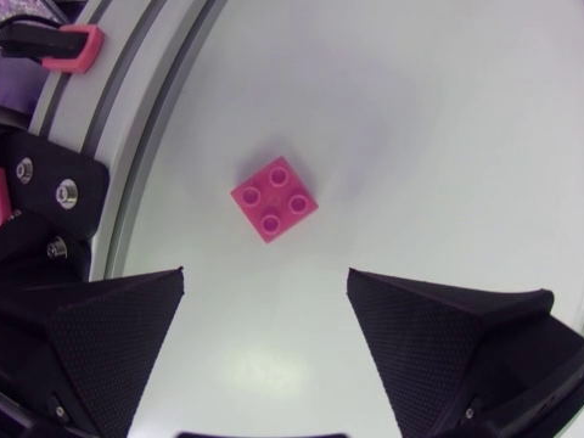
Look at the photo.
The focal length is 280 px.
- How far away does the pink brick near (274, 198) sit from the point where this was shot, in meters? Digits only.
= 0.134
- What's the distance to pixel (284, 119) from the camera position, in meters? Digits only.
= 0.149
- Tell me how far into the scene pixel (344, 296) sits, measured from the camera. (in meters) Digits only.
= 0.160
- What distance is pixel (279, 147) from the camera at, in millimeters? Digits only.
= 150
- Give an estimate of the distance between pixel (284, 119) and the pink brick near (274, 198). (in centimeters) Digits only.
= 4.9
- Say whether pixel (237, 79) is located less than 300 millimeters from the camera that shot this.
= Yes.
